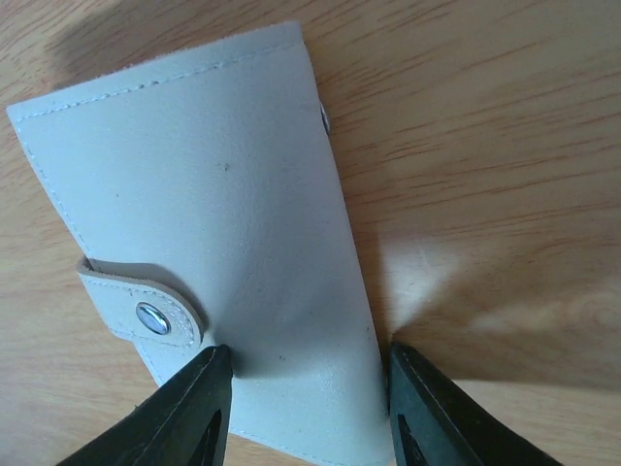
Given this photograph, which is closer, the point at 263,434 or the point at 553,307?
the point at 553,307

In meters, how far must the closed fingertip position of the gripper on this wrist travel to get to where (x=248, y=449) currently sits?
0.084

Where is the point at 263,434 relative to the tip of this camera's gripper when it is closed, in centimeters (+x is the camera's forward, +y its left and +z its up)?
(1.1, 1.3, -2.3)

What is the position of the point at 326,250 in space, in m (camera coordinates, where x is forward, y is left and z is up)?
(0.073, -0.004, -0.004)

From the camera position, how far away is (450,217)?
0.233 feet

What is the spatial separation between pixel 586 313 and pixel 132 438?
3.13 inches

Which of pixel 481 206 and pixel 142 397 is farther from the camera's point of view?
pixel 142 397

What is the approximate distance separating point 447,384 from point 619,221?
1.55 inches

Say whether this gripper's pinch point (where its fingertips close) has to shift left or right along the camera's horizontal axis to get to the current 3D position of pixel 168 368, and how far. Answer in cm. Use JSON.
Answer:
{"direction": "left", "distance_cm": 3.9}

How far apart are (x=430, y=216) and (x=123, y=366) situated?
0.494 ft

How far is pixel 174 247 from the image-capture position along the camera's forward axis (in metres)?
0.079

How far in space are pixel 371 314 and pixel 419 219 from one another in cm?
2.9

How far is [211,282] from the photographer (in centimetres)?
8.0

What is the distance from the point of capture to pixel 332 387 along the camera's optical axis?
8.5 cm

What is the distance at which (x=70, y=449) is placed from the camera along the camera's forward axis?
0.274 metres

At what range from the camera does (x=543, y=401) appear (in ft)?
0.274

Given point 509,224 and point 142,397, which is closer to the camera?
point 509,224

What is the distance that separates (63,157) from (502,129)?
8.6 centimetres

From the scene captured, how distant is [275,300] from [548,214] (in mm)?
52

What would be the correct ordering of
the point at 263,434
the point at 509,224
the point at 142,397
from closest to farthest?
the point at 509,224
the point at 263,434
the point at 142,397

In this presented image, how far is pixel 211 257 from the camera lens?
0.077m

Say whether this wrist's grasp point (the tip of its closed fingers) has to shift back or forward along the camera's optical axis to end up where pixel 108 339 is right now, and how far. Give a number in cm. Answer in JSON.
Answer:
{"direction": "forward", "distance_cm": 6.1}

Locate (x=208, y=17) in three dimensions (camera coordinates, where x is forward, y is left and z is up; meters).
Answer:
(0.070, 0.019, 0.039)

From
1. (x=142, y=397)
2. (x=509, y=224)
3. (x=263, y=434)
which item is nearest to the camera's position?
(x=509, y=224)

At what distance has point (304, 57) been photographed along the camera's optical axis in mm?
61

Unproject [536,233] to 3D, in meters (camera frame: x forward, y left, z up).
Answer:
(0.066, -0.040, -0.001)

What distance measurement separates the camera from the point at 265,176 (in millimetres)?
66
